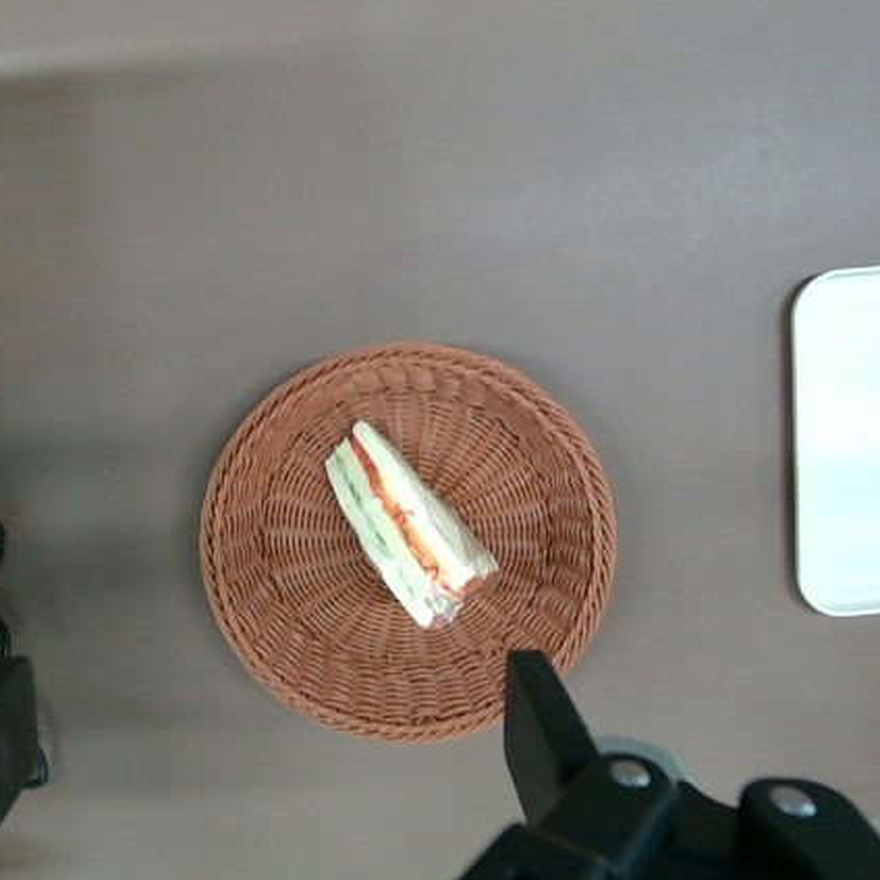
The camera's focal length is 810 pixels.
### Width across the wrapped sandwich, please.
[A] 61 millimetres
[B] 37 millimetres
A

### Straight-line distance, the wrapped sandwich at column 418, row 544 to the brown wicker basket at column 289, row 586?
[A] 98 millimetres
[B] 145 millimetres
B

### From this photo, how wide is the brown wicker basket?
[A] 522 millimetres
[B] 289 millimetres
B

